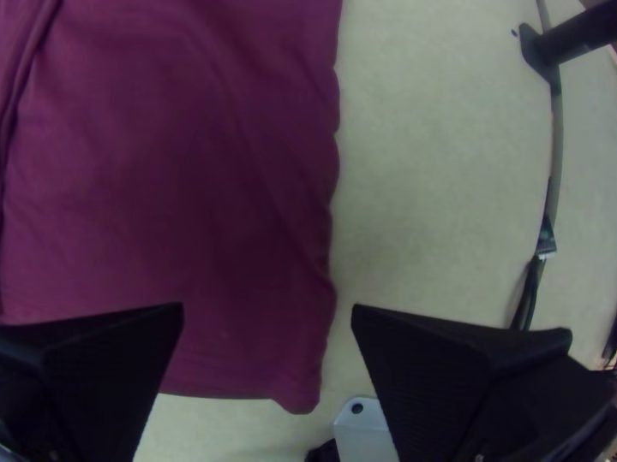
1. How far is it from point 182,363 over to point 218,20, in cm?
Best guess: 19.7 cm.
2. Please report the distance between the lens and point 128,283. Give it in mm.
It's about 139 mm away.
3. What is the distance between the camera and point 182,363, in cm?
Close to 14.7 cm.
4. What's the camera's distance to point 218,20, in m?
Somewhere near 0.128 m.
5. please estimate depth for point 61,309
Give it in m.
Maybe 0.135 m.
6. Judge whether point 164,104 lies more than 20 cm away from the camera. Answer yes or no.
no
